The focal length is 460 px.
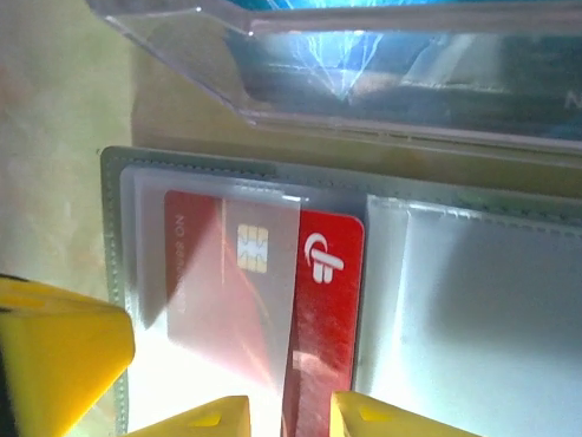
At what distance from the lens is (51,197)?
0.165 metres

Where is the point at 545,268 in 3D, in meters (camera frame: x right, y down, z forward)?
(0.046, 0.009, 0.083)

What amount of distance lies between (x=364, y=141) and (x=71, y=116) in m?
0.104

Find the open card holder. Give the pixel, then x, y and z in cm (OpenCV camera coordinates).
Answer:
(490,307), at (3.8, 1.7, 8.7)

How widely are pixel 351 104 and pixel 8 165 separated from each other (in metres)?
0.150

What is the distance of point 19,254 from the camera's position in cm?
18.4

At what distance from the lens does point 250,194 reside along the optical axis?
0.350 feet

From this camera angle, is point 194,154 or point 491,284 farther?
point 194,154

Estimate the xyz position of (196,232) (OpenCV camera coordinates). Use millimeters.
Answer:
(-24, 4, 117)

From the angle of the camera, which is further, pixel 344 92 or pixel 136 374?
pixel 136 374

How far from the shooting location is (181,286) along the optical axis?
0.124 m

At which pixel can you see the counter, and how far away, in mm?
(6,92), 169 mm

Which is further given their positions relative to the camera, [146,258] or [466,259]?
[146,258]

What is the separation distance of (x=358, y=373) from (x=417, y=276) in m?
0.026

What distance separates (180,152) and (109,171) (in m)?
0.032

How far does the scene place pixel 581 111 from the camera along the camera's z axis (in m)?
0.068

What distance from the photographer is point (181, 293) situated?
12.4 cm

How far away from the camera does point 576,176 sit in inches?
3.16

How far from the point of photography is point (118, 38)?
0.437ft
